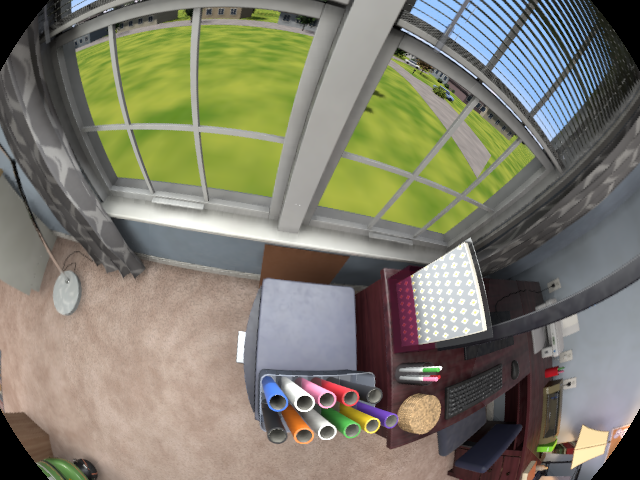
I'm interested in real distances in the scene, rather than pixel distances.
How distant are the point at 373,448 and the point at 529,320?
1407 millimetres

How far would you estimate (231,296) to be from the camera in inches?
48.52

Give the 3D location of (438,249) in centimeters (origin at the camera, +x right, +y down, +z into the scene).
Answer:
(64.5, 5.2, 106.6)

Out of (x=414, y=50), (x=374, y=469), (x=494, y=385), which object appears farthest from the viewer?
(x=374, y=469)

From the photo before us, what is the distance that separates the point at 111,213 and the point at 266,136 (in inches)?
30.53

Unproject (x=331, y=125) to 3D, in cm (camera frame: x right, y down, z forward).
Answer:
(2.6, -25.6, 44.1)

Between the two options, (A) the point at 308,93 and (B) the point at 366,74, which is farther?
(A) the point at 308,93

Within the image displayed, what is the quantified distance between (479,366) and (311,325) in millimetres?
762

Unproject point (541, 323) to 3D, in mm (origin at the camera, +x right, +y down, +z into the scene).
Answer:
(441, 166, 248)

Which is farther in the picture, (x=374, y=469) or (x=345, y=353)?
(x=374, y=469)

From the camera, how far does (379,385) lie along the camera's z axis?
62.9 cm

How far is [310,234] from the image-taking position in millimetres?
870

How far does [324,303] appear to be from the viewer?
785mm

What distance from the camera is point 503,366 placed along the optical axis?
26.79 inches

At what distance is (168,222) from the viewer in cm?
70.4

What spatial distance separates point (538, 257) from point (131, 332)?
2.947 meters

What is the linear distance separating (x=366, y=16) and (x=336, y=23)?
0.070 m

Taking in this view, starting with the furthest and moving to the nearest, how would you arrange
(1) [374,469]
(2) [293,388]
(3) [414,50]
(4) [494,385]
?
(1) [374,469] > (4) [494,385] > (2) [293,388] > (3) [414,50]

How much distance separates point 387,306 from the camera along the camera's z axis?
2.215 ft

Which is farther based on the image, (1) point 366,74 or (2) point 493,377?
(2) point 493,377

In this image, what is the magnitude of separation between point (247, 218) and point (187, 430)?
4.169ft

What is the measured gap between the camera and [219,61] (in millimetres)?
9280

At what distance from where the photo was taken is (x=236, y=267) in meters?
1.189
